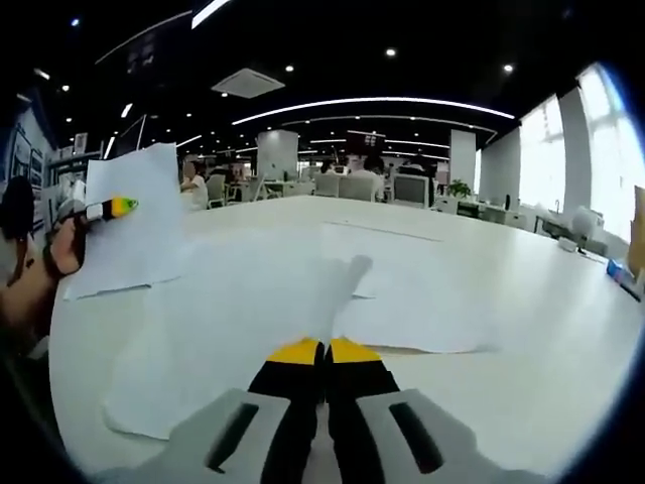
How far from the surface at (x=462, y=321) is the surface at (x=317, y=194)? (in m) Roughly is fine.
Roughly 3.90 m.
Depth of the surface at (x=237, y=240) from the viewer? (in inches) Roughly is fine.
I'd say 14 in.
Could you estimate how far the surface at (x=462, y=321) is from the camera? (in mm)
About 153 mm from the camera.
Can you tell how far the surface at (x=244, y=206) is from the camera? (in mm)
The camera is 768 mm from the surface at (x=244, y=206).
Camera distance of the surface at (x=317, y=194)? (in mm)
The surface at (x=317, y=194) sits about 3912 mm away.
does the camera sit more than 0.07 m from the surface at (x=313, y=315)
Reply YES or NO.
YES
